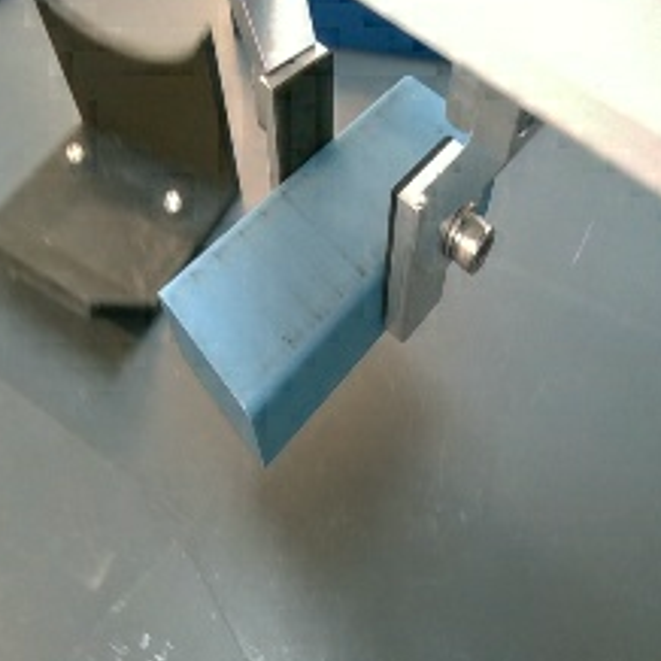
Q: Along the viewing direction, how far away is the point at x=598, y=371?
A: 214 mm
Q: depth of the point at x=410, y=523
A: 187 mm
Q: What's the range from the camera to the point at x=410, y=316?
A: 127 mm
